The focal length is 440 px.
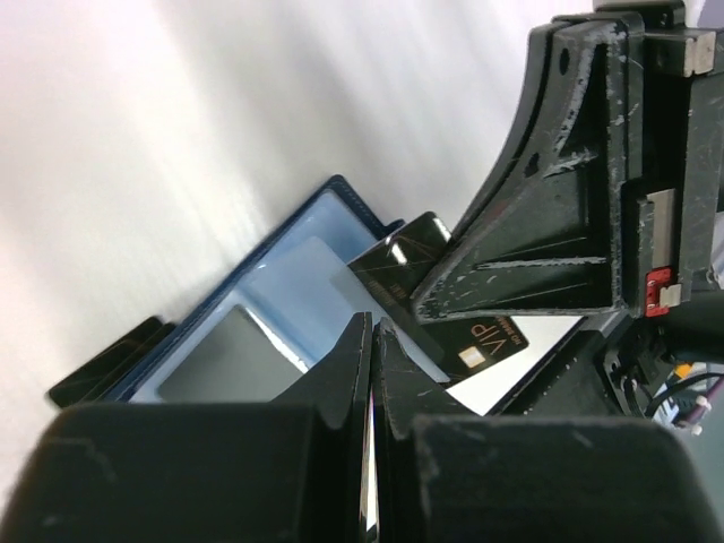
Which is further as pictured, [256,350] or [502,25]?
[502,25]

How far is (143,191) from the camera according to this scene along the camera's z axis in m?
0.204

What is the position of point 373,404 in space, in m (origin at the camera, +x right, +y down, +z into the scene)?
(0.001, 0.024, 0.081)

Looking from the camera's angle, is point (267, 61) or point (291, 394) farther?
point (267, 61)

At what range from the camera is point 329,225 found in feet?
0.768

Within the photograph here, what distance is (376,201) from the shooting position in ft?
0.870

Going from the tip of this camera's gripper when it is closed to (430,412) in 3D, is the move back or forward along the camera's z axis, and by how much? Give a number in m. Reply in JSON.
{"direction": "back", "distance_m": 0.075}

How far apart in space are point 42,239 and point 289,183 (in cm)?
11.4

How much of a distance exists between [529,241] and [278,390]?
0.462 ft

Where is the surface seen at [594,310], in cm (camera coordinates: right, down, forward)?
(8.8, 1.5, 17.0)

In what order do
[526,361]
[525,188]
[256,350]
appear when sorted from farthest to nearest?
1. [526,361]
2. [256,350]
3. [525,188]

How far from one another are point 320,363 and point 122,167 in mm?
158

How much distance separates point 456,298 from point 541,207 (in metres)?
0.050

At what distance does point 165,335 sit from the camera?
0.671 feet

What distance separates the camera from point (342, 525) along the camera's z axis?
0.064 metres

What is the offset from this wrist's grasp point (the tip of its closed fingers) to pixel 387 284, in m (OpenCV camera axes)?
(0.008, -0.014, 0.046)

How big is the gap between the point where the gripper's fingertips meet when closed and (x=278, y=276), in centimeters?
9.3

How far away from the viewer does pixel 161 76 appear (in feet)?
0.689

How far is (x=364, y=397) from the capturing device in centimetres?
8.2

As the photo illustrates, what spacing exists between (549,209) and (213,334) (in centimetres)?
16.1

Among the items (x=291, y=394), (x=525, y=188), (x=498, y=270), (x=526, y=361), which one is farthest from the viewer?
(x=526, y=361)

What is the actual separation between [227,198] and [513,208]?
13.9 cm

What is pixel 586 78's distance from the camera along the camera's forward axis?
130mm

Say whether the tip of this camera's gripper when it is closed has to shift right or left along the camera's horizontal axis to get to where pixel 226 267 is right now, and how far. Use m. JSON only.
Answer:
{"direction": "left", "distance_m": 0.071}

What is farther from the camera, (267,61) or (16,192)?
(267,61)

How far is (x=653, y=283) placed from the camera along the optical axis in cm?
15.2

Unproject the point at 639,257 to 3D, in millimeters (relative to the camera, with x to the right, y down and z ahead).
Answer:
(91, -5, 147)
